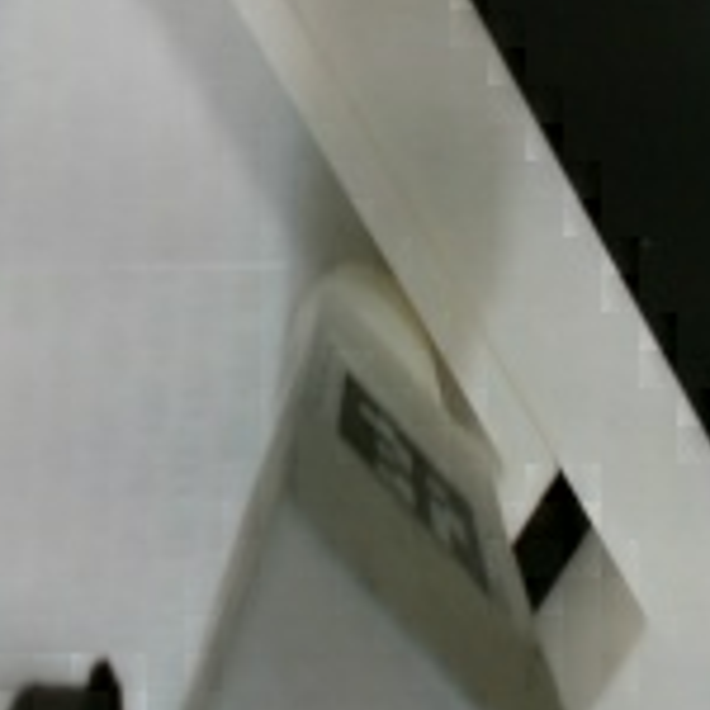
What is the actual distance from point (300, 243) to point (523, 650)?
0.09m

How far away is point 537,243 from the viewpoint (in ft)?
0.42

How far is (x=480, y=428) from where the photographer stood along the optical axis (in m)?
0.14

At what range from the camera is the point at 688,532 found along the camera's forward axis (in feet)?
0.44

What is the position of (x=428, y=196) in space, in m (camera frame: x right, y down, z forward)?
(0.013, -0.015, 0.128)

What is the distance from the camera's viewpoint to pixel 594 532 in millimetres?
156

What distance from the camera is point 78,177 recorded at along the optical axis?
15.5 centimetres

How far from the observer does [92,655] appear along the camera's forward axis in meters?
0.17

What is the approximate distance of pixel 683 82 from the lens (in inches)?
5.93

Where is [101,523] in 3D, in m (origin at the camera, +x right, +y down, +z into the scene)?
(-0.055, 0.021, 0.166)

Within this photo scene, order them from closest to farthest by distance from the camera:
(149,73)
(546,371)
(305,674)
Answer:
(305,674)
(546,371)
(149,73)

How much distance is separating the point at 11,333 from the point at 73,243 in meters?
0.02

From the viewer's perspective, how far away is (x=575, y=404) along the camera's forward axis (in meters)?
0.13

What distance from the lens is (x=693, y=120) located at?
152mm

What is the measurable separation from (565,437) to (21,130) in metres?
0.11

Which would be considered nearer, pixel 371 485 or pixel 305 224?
pixel 371 485

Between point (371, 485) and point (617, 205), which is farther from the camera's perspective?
point (617, 205)

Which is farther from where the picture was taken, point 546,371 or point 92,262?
point 92,262

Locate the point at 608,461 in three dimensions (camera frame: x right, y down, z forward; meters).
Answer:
(0.046, 0.011, 0.133)

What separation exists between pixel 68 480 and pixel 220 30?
6.4cm

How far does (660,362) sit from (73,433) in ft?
0.39

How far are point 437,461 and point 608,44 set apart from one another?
75mm

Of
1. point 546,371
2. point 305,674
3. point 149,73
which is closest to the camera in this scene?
point 305,674
